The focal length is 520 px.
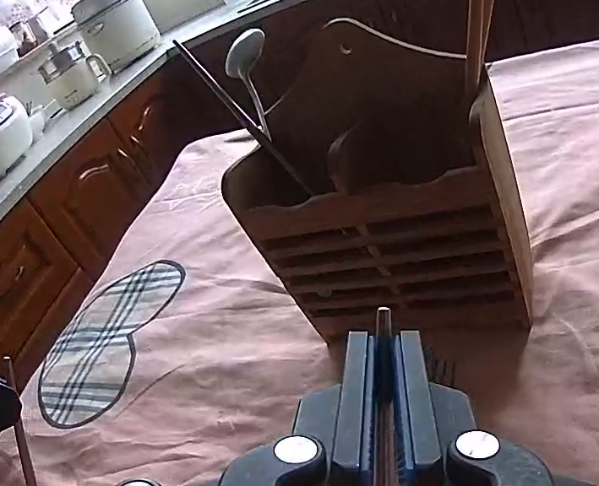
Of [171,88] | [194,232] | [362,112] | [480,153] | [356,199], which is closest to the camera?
[480,153]

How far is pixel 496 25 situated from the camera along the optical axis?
3.924 feet

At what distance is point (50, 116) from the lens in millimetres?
1580

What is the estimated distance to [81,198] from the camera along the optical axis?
4.132 ft

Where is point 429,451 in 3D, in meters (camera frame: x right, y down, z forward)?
(0.020, 0.035, 0.079)

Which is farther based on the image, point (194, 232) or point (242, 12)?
point (242, 12)

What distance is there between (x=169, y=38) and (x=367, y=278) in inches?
70.84

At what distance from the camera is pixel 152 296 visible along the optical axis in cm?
50.0

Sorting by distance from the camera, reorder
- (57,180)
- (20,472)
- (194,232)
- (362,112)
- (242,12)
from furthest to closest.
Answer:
(242,12)
(57,180)
(194,232)
(20,472)
(362,112)

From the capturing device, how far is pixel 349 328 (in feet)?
1.095

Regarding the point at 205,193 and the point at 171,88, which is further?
the point at 171,88

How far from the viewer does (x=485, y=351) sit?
28.3cm

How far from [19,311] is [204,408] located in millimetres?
918

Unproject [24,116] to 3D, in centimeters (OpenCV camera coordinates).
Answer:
(-78.4, -33.7, 128.9)

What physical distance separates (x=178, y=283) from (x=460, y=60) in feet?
1.121

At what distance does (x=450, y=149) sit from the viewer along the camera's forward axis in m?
0.271

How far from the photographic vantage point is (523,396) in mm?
248

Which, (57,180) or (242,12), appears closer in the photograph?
(57,180)

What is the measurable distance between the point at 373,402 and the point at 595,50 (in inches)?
21.41

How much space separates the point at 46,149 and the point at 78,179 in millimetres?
118

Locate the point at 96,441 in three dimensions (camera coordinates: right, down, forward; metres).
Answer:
(-0.164, 0.156, 0.369)

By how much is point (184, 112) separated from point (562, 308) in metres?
1.523

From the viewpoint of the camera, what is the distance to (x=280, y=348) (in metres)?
0.363
